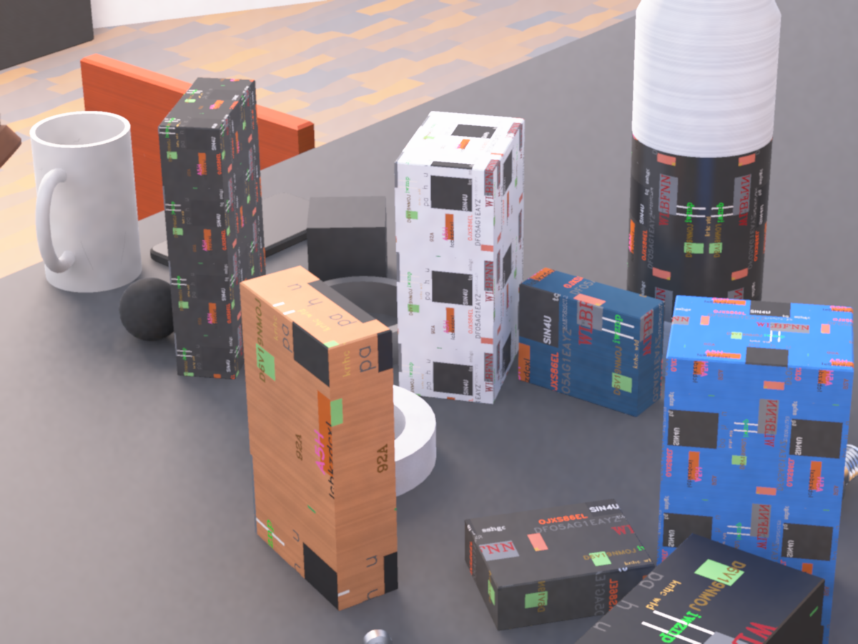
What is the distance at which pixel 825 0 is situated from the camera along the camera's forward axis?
6.547 ft

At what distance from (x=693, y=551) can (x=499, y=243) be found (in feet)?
1.021

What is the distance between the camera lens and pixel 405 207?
1.212 meters

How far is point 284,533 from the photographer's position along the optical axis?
109.2 centimetres

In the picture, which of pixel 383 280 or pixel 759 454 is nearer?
pixel 759 454

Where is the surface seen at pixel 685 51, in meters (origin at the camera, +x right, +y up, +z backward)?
(0.153, 0.161, -1.188)

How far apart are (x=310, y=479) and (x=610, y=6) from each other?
12.036 ft

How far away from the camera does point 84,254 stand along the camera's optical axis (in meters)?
1.400

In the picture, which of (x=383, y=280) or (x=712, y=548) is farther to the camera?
(x=383, y=280)

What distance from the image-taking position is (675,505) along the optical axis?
3.288 ft

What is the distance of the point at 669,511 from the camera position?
100.4 cm

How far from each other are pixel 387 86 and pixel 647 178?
9.600 ft

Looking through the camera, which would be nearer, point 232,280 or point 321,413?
point 321,413

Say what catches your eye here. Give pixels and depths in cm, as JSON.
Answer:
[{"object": "box", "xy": [590, 340], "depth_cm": 123.9}]

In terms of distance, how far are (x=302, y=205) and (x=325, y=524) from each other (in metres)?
0.523

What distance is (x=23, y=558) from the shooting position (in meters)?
1.108

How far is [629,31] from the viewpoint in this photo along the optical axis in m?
1.917

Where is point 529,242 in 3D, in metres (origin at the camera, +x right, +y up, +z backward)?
(0.075, 0.059, -1.480)
